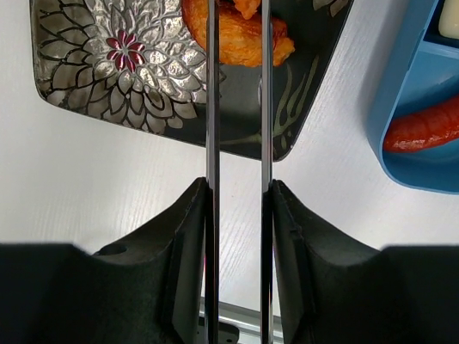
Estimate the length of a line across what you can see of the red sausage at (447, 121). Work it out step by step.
Real span ≈ 2.7 cm
Edges: (440, 104), (455, 138)
Apparent span = √((455 - 440)² + (138 - 104)²) = 37 px
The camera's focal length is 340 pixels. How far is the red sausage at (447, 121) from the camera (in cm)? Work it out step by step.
Distance from the camera = focal length × real span / apparent span = 340 × 2.7 / 37 = 24.8 cm
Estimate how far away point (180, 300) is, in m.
0.05
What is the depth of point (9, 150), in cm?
29.2
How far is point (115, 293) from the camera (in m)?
0.03
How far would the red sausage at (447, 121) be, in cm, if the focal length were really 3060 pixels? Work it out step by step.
Distance from the camera = focal length × real span / apparent span = 3060 × 2.7 / 37 = 223.3 cm
